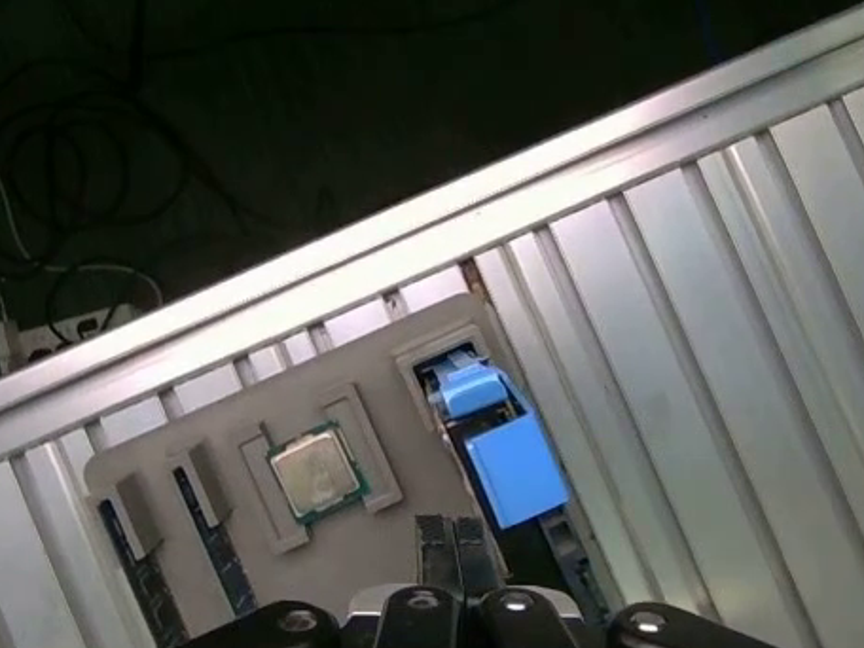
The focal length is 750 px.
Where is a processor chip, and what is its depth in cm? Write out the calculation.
Pixel: (321, 480)
Opposite edges: (299, 436), (333, 508)
Size in pixels = sqrt((333 - 299)**2 + (508 - 436)**2) = 80 px
Real size ~ 3.6 cm
Depth = focal length * real size / size in pixels = 750 * 3.6 / 80 = 33.8 cm
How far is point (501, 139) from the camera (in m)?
1.200
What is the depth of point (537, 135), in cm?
120.2
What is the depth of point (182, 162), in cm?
119.9
